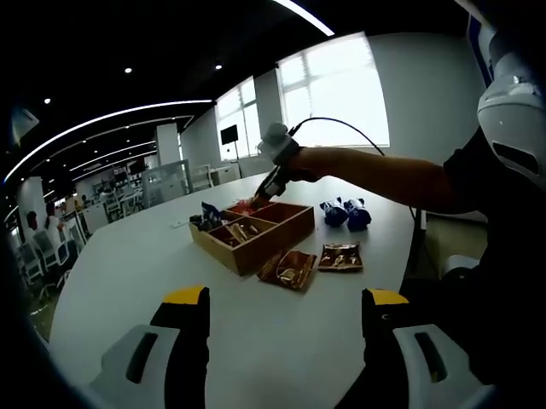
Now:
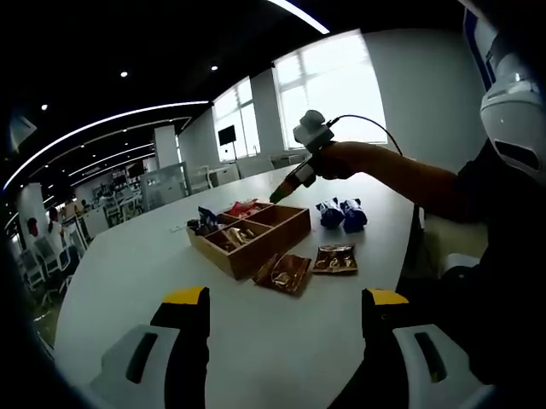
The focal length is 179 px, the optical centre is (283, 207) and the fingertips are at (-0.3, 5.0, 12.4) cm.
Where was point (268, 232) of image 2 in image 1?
[272, 228]
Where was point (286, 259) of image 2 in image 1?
[291, 255]
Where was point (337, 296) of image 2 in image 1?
[341, 294]
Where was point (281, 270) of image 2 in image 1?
[286, 266]
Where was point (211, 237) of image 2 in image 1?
[214, 232]
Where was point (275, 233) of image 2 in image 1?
[279, 229]
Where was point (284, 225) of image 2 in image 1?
[288, 222]
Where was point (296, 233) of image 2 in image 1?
[300, 230]
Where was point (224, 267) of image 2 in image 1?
[228, 262]
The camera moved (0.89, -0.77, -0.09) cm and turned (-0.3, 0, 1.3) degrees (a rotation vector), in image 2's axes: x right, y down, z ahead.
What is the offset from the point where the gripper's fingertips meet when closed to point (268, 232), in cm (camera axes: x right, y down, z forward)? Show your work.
In image 1: (272, 228)
Lens distortion: small
With the camera's turn undone = (272, 228) rotated by (0.3, 0, -1.3) degrees = (272, 227)
Disparity in y = 227 - 232 = -5 px, too small to triangulate
Depth by eye ≈ 29.8 cm
Right of the camera = (x - centre x) * depth / focal length = (268 - 283) * 29.8 / 179 = -2.5 cm
Down from the camera = (y - centre y) * depth / focal length = (232 - 207) * 29.8 / 179 = 4.2 cm
Offset = (right, down, depth) - fingertips = (-2.5, 4.2, 29.8) - (-0.3, 5.0, 12.4) = (-2.2, -0.8, 17.4) cm
Between the fingers? no
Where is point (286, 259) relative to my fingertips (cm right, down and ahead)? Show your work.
In image 1: (291, 255)
Lens distortion: small
With the camera's turn undone = (291, 255) rotated by (0.3, 0, -1.3) degrees = (292, 254)
Disparity in x = 292 - 286 = 6 px, too small to triangulate
Depth by eye ≈ 25.6 cm
Right of the camera ≈ 0.5 cm
Down from the camera ≈ 7.6 cm
Offset = (right, down, depth) - fingertips = (0.5, 7.6, 25.6) - (-0.3, 5.0, 12.4) = (0.8, 2.6, 13.2) cm
Between the fingers? no
